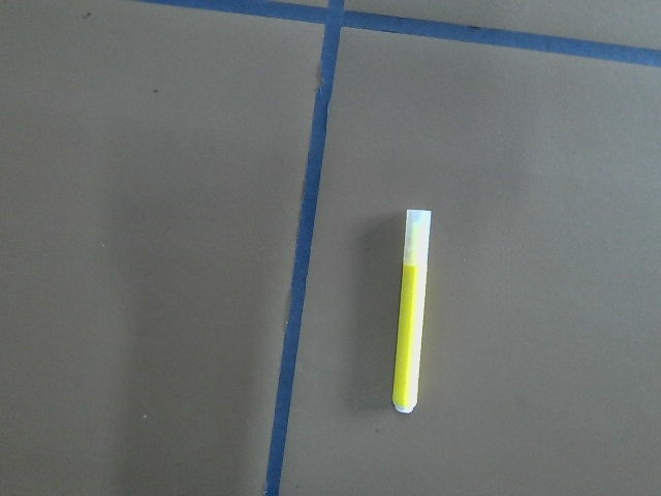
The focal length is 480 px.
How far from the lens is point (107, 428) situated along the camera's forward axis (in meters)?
0.326

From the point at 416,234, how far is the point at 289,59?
139 millimetres

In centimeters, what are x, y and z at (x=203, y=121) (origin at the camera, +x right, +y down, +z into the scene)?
(-8.3, -8.1, 31.0)

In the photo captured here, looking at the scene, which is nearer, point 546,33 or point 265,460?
point 546,33

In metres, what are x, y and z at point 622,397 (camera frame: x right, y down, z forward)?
(0.195, 0.101, 0.319)

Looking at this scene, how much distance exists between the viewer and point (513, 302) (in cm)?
31.5

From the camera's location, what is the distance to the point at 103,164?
0.313 m

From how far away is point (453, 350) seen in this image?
0.319m

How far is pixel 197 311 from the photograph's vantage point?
12.58 inches

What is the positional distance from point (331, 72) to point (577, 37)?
6.22 inches

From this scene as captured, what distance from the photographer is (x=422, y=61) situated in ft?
1.000

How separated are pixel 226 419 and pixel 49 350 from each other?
5.08 inches

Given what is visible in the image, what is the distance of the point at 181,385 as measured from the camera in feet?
1.062

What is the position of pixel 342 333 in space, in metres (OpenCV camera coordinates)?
(0.007, 0.058, 0.319)

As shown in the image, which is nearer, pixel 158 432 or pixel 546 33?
pixel 546 33

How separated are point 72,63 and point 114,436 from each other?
0.821 feet

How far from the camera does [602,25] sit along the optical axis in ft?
0.988

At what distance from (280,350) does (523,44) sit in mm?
253

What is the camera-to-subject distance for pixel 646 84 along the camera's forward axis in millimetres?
303

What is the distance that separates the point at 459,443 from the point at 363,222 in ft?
0.536
